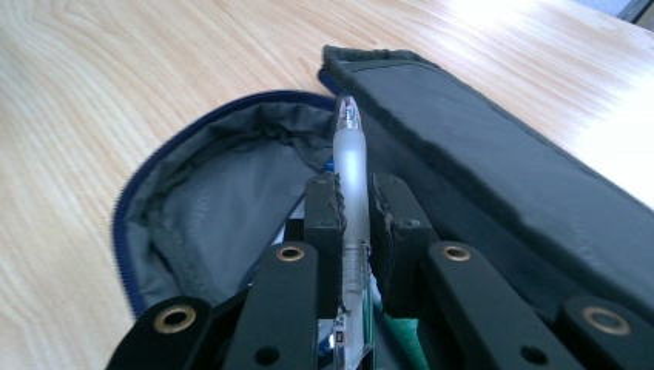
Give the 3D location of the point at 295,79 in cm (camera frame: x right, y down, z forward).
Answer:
(-2.2, -7.6, 24.1)

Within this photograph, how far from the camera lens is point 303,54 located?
0.841 ft

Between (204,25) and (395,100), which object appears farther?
(204,25)

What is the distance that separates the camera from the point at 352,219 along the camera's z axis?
0.095m

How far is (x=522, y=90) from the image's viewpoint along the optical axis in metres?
0.238

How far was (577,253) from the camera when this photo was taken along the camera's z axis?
0.372ft

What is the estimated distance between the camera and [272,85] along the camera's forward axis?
0.237 metres

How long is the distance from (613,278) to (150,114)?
24.9cm

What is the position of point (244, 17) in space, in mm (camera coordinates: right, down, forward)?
(-70, -142, 285)

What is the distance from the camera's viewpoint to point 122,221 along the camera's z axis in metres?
0.132

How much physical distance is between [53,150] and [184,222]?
0.386ft

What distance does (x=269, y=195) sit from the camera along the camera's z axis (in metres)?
0.175

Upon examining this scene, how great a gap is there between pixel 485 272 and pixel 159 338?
5.9 centimetres

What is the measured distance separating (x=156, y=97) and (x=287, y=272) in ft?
0.693

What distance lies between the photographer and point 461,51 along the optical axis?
26.1 centimetres

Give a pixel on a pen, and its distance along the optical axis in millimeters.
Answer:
[352,162], 107 millimeters

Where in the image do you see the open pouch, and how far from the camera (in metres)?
(193, 201), 0.163 metres

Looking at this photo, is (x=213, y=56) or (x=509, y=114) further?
(x=213, y=56)

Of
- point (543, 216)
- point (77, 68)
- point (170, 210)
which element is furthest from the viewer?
point (77, 68)
